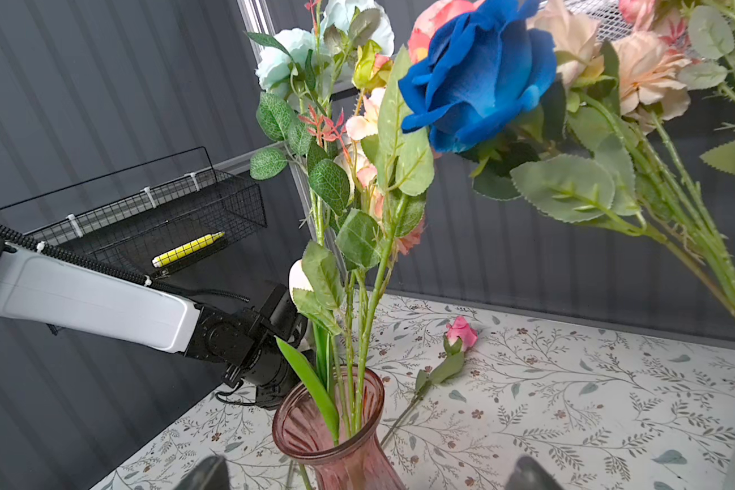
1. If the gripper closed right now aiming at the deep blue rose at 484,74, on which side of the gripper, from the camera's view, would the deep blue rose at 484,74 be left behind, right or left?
right
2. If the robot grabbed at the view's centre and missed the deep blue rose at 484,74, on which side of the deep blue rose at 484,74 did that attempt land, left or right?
left
